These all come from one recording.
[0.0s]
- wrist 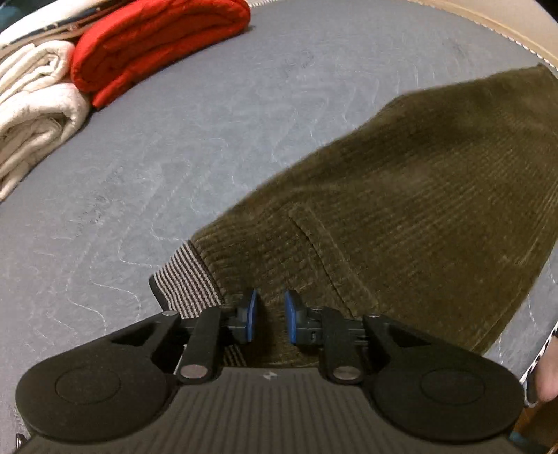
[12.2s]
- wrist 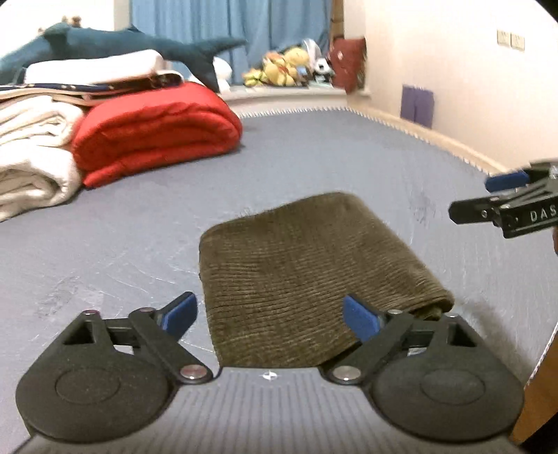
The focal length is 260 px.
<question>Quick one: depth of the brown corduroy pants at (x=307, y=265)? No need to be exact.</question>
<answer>The brown corduroy pants at (x=307, y=265) sits about 33 cm away.</answer>
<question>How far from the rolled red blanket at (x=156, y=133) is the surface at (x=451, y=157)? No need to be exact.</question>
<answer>I get 109 cm.</answer>
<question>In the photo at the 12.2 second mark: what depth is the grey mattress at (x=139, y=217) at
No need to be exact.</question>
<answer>55 cm.</answer>
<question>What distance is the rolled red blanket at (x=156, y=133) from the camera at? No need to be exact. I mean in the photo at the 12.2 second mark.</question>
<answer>Looks like 70 cm.</answer>
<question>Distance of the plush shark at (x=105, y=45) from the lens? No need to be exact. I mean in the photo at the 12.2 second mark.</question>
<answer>That's 60 cm.</answer>
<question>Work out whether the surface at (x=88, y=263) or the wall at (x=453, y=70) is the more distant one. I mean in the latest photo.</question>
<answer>It would be the wall at (x=453, y=70).</answer>
